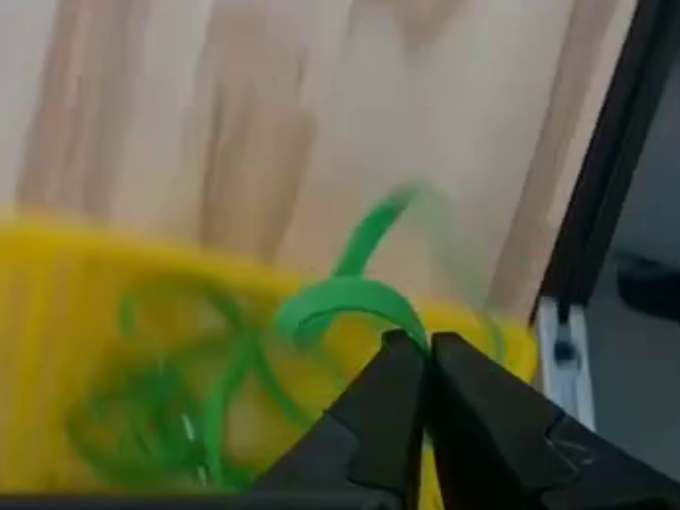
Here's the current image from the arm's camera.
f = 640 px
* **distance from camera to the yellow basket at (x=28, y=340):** 193 millimeters.
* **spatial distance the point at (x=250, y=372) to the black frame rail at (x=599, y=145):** 153 millimeters.
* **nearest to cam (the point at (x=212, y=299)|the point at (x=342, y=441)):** The point at (x=342, y=441).
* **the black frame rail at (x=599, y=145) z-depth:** 234 millimeters.
